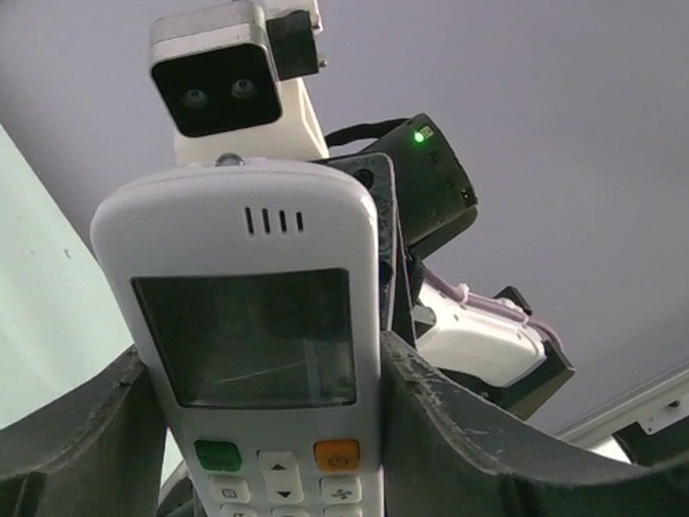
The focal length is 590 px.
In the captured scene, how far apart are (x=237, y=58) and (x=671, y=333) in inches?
32.18

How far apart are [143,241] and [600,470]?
71 millimetres

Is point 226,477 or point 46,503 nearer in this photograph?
point 46,503

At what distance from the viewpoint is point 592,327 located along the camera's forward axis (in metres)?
0.851

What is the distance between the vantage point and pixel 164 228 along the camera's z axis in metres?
0.093

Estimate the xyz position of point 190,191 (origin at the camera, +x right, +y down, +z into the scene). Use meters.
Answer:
(-0.024, -0.010, 0.090)

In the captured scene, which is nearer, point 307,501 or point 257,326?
point 257,326

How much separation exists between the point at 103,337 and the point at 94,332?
0.017 m

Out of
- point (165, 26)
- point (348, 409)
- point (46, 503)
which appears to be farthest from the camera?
point (165, 26)

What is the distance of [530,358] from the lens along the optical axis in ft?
1.618

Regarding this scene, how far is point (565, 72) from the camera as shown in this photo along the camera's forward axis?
803 mm

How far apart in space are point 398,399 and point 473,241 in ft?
2.455

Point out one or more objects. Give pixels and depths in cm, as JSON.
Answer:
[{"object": "display", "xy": [253, 337], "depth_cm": 10.7}]

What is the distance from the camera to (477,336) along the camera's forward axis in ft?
1.420

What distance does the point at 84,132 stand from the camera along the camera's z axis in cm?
86.8

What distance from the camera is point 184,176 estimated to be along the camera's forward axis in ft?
0.298

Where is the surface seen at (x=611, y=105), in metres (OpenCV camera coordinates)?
(0.342, -0.198, 0.805)

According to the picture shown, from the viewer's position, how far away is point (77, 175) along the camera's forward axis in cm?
87.7
